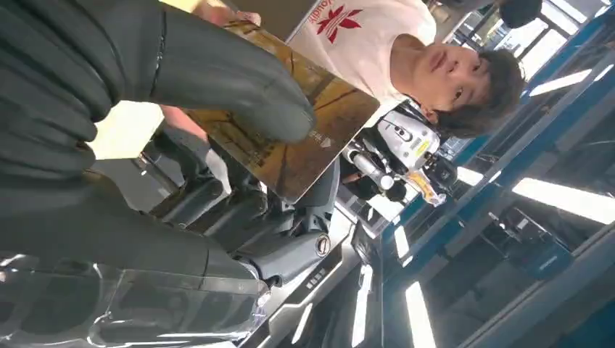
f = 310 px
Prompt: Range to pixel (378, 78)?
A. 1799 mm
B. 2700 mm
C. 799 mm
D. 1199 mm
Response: C

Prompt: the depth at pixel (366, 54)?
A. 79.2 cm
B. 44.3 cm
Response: A

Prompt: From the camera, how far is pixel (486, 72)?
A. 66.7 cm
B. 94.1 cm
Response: A

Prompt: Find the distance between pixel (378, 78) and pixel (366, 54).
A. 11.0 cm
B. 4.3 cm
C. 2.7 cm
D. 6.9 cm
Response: D

